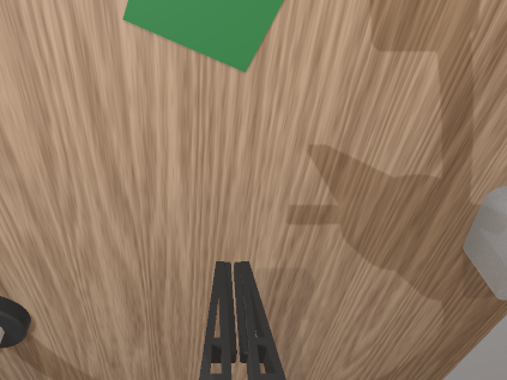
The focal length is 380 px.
1. The tile at (211, 2): still ahead of the fingertips after they advance 40 cm in the direction they face? (Y/N)
N
2. Compute the lateral displacement of the point at (185, 11) from the center of the fingertips. A rough figure will do.
2 cm left
3. How far away from the fingertips is the point at (404, 151)? A rough figure will do.
25 cm
